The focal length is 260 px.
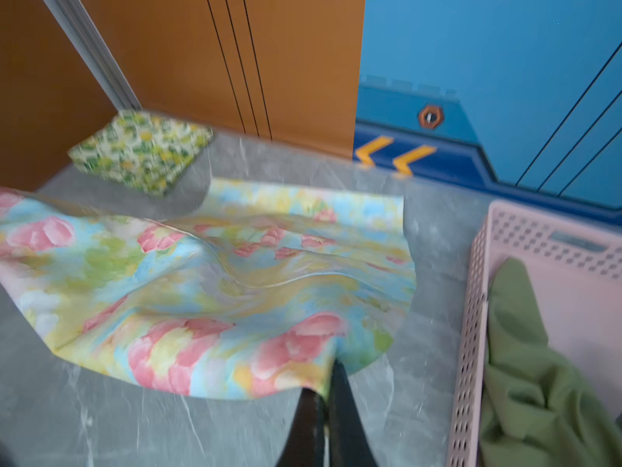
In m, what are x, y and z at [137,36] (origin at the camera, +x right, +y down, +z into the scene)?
(-0.365, -0.390, 0.566)

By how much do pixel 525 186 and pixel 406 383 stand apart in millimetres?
409

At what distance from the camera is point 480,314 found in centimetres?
30.1

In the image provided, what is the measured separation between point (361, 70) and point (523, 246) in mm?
376

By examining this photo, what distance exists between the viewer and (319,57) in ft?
1.463

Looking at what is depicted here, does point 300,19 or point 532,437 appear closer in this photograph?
point 532,437

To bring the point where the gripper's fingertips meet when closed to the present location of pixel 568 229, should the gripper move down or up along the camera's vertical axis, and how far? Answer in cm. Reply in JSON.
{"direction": "up", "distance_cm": 5.4}

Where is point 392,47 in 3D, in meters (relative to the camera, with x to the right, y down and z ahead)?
(0.126, -0.269, 0.389)

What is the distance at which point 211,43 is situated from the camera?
50.9 cm

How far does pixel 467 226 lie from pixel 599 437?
294 millimetres

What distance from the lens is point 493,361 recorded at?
0.266 m

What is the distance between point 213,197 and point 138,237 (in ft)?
0.943

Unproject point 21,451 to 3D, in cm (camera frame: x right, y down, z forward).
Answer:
(-33.0, 23.4, 32.8)

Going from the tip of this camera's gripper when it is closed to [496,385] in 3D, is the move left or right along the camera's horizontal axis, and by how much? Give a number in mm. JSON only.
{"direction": "right", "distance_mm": 177}

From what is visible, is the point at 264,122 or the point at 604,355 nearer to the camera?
the point at 604,355

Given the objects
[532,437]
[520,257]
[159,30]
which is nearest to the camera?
[532,437]

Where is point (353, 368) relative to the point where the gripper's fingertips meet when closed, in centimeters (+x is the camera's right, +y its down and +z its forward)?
(1.2, 0.3, 1.0)

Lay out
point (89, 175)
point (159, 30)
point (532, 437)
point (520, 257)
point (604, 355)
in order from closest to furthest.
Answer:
point (532, 437) → point (604, 355) → point (520, 257) → point (159, 30) → point (89, 175)

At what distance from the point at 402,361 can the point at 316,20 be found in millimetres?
490

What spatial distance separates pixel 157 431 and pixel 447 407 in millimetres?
346

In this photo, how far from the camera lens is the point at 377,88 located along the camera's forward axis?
17.50 inches

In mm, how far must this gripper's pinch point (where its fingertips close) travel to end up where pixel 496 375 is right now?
252

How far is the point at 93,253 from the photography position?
228mm

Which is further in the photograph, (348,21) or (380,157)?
(380,157)

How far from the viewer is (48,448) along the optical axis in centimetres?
32.7

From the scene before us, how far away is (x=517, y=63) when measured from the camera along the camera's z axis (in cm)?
34.2

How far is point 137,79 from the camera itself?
664 mm
